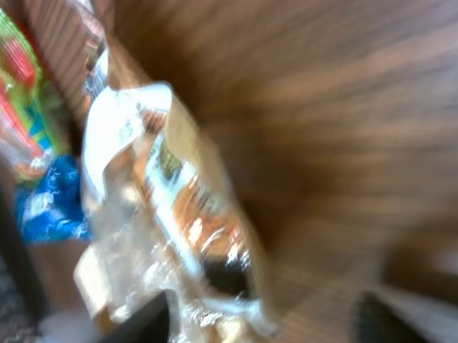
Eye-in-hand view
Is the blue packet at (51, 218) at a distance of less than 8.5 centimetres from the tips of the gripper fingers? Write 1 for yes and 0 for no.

0

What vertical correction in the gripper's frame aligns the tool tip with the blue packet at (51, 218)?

down 4.0 centimetres

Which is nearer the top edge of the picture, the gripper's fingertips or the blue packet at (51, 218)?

the blue packet at (51, 218)

